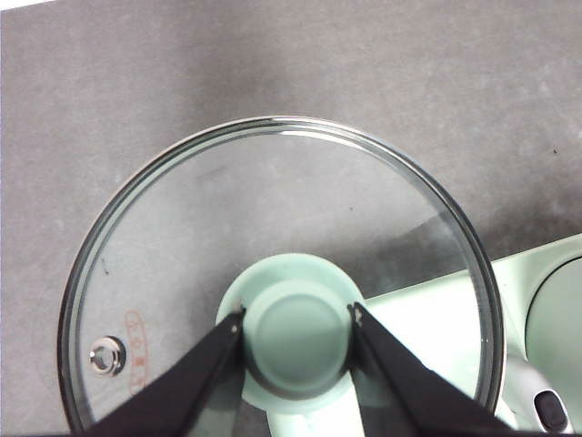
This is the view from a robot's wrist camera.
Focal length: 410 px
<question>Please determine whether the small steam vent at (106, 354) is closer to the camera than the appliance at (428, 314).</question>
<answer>Yep.</answer>
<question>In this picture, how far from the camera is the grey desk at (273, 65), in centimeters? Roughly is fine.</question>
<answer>Roughly 43 cm.</answer>
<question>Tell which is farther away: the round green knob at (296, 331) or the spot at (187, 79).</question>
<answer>The spot at (187, 79).</answer>
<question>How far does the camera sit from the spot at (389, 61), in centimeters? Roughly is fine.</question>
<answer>Roughly 44 cm.</answer>
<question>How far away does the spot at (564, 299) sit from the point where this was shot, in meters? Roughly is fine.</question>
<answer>Roughly 0.31 m.</answer>
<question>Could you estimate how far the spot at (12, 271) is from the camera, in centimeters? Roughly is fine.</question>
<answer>Roughly 36 cm.</answer>
